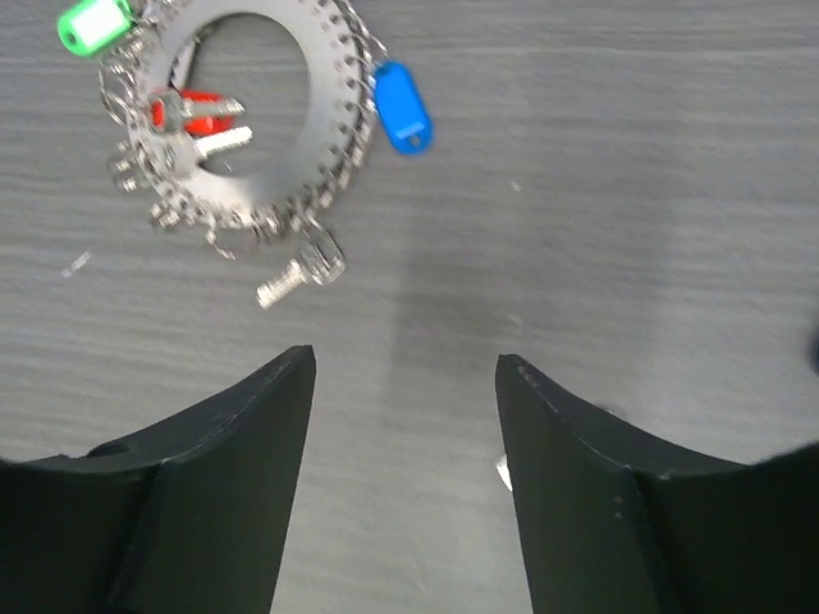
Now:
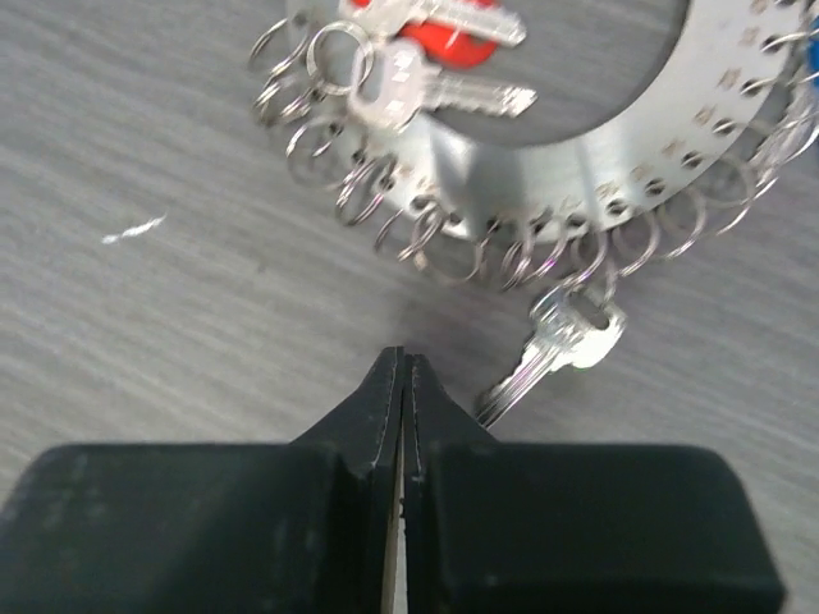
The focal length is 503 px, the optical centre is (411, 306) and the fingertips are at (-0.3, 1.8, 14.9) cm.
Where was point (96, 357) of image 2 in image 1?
[74, 341]
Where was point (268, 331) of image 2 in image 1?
[157, 291]
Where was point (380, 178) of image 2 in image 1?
[194, 209]
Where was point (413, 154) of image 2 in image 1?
[204, 191]
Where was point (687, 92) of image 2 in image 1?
[321, 116]
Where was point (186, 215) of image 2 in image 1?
[100, 245]
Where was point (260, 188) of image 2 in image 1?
[132, 219]
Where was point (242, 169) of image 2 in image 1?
[120, 212]
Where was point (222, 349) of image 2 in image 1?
[136, 311]
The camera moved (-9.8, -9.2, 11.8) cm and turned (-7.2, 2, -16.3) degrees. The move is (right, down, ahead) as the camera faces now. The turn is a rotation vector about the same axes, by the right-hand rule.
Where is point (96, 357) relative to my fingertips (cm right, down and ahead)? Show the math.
Match in image 1: (74, 341)
Lens distortion: small
Without the rotation = (74, 341) rotated by (7.2, -2, 16.3) degrees = (57, 177)
Disparity in y = 177 - 357 = -180 px
Pixels from centre = 177 - 306 = -129 px
Depth = (focal length × move down - pixels from centre × move ahead) / disparity = (503 × (-9.2) - (-129) × 11.8) / (-180) = (-4627.6 - (-1522.2)) / (-180) = -3105.4 / (-180) = 17.3 cm
Right of the camera ≈ -11.0 cm
Down from the camera ≈ 1.8 cm
From the fingertips = (right, down, depth) - fingertips = (-11.0, 1.8, 17.3) - (-0.3, 1.8, 14.9) = (-10.7, 0.0, 2.4) cm
Between the fingers? no
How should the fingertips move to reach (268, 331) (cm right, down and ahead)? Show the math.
Match in image 1: (157, 291)
Lens distortion: small
Without the rotation = (157, 291) rotated by (7.2, -2, 16.3) degrees = (153, 151)
Disparity in y = 151 - 331 = -180 px
Pixels from centre = 151 - 306 = -155 px
Depth = (focal length × move down - pixels from centre × move ahead) / disparity = (503 × (-9.2) - (-155) × 11.8) / (-180) = (-4627.6 - (-1829)) / (-180) = -2798.6 / (-180) = 15.5 cm
Right of the camera = (x - centre x) × depth / focal length = (268 - 411) × 15.5 / 503 = -4.4 cm
Down from the camera = (y - centre y) × depth / focal length = (331 - 306) × 15.5 / 503 = 0.8 cm
From the fingertips = (right, down, depth) - fingertips = (-4.4, 0.8, 15.5) - (-0.3, 1.8, 14.9) = (-4.1, -1.0, 0.6) cm
Between the fingers? maybe
